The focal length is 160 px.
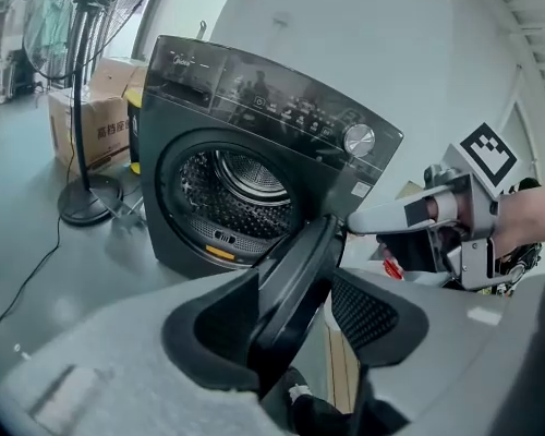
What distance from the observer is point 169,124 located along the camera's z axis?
0.30 metres

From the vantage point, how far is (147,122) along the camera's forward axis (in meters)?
0.31

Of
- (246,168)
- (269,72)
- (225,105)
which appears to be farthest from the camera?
(246,168)

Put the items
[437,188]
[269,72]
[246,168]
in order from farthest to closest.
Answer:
[246,168]
[269,72]
[437,188]

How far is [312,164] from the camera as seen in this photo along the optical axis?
313mm

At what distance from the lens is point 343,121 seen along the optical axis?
251 millimetres

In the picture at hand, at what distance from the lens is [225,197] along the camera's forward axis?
566 mm

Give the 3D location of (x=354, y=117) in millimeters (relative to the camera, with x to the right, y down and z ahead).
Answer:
(151, -184, 244)

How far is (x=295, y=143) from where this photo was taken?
0.946 feet

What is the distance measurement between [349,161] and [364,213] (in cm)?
20.1

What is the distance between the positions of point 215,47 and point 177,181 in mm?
373

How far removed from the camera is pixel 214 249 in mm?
573

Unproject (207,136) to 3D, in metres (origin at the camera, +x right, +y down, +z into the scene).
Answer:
(-0.142, -0.167, 0.314)

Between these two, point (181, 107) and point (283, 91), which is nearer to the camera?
point (283, 91)

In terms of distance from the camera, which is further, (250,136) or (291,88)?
(250,136)

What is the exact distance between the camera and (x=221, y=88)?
243 mm

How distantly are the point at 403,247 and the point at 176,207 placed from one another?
1.895 ft

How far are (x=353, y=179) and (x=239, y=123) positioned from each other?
0.27 meters

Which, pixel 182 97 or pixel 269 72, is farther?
pixel 182 97

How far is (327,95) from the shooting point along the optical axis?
227mm

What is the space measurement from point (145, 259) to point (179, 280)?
0.20m

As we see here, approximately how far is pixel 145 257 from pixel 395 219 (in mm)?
950

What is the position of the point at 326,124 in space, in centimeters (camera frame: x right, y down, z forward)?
(9.7, -17.0, 25.9)
